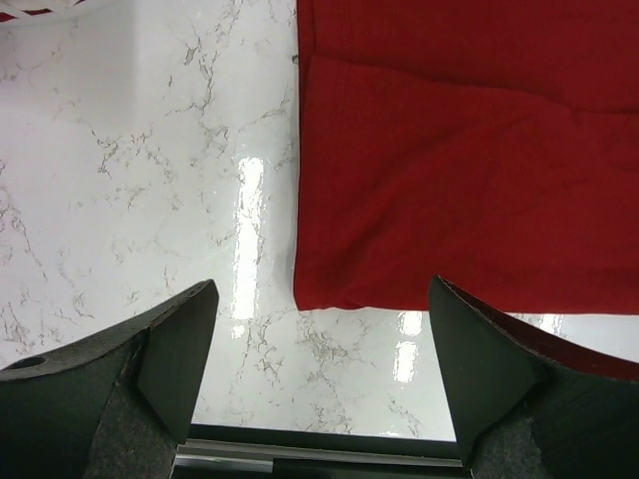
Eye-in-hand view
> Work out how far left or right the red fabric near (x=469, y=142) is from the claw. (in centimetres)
For the red fabric near (x=469, y=142): 10.1 cm to the right.
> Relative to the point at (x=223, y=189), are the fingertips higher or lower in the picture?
The fingertips are lower in the picture.
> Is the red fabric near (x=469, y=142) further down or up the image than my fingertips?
The red fabric near (x=469, y=142) is further up in the image.
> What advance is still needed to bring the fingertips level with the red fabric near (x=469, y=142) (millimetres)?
About 142 mm, forward only.
